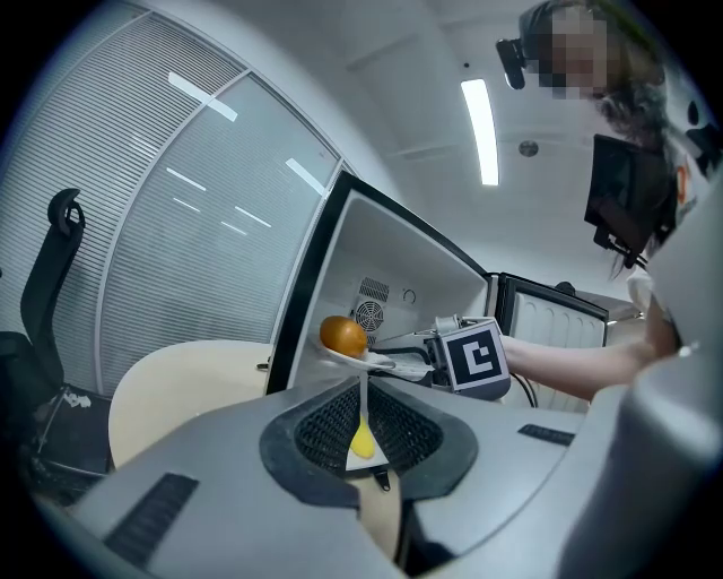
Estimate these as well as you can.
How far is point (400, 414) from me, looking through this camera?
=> 0.07 metres
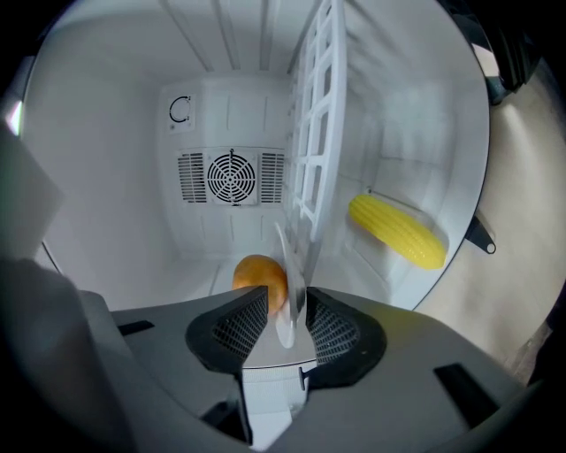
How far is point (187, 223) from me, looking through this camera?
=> 0.22 metres
